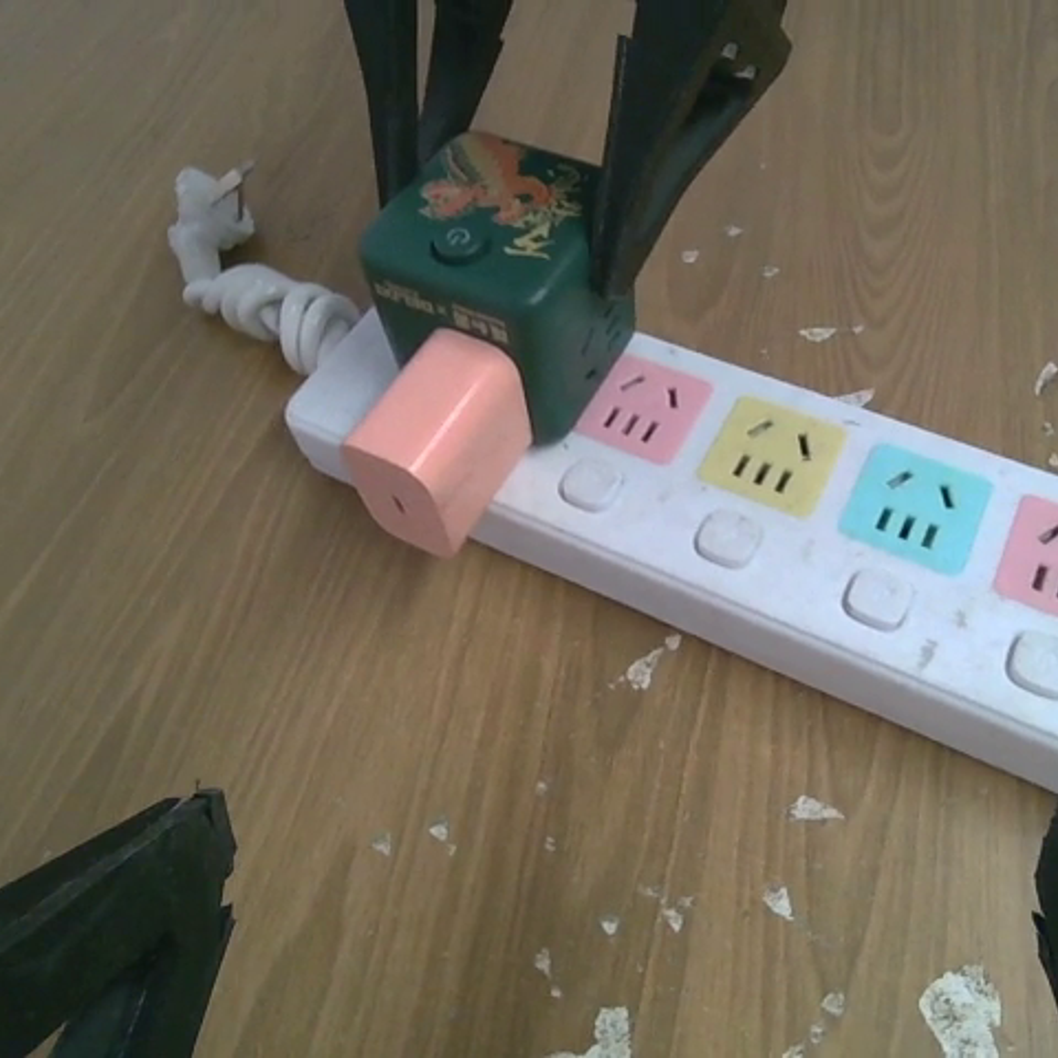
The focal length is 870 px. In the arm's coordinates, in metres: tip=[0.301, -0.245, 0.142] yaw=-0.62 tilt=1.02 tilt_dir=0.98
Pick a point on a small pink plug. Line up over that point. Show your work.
Small pink plug: pixel (437, 446)
Where the gripper would land: (666, 978)
Offset right in the picture: about -0.047 m
Offset up in the picture: about 0.105 m
Picture right, in the arm's axes = (cos(yaw), sin(yaw)) = (cos(-0.62), sin(-0.62)) = (0.814, -0.581)
Picture up, in the arm's axes = (-sin(yaw), cos(yaw)) = (0.581, 0.814)
Move = offset right * picture right + offset up * picture up = -0.047 * (0.814, -0.581) + 0.105 * (0.581, 0.814) = (0.023, 0.113) m
Goal = tip + move = (0.301, -0.245) + (0.023, 0.113) = (0.324, -0.132) m
Length of the move = sqrt(0.023^2 + 0.113^2) = 0.115 m
Already lined up (within 0.02 m)? 0.115 >= 0.02, so no
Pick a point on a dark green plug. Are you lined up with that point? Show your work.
Dark green plug: pixel (477, 252)
Where the gripper would land: (666, 978)
Offset right in the picture: about -0.037 m
Offset up in the picture: about 0.148 m
Picture right, in the arm's axes = (cos(yaw), sin(yaw)) = (cos(-0.62), sin(-0.62)) = (0.814, -0.581)
Picture up, in the arm's axes = (-sin(yaw), cos(yaw)) = (0.581, 0.814)
Move = offset right * picture right + offset up * picture up = -0.037 * (0.814, -0.581) + 0.148 * (0.581, 0.814) = (0.056, 0.142) m
Goal = tip + move = (0.301, -0.245) + (0.056, 0.142) = (0.357, -0.103) m
Length of the move = sqrt(0.056^2 + 0.142^2) = 0.153 m
Lined up (within 0.02 m)? 0.153 >= 0.02, so no
